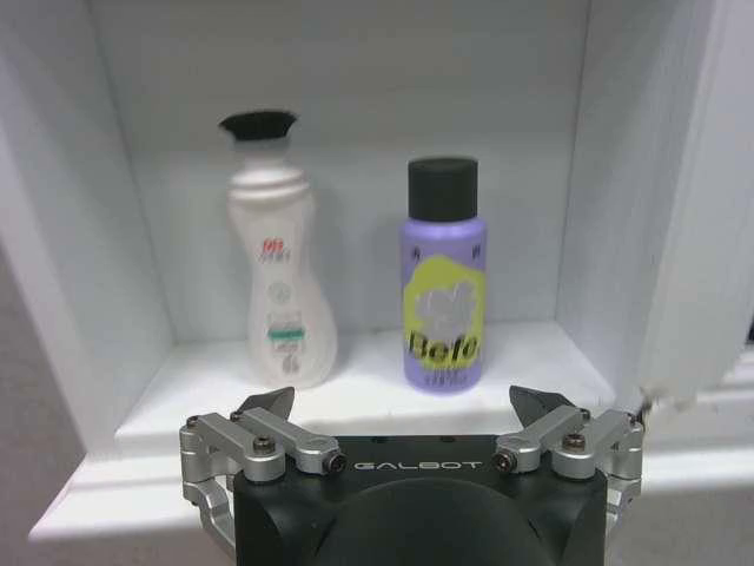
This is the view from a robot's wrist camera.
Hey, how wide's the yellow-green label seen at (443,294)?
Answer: 4cm
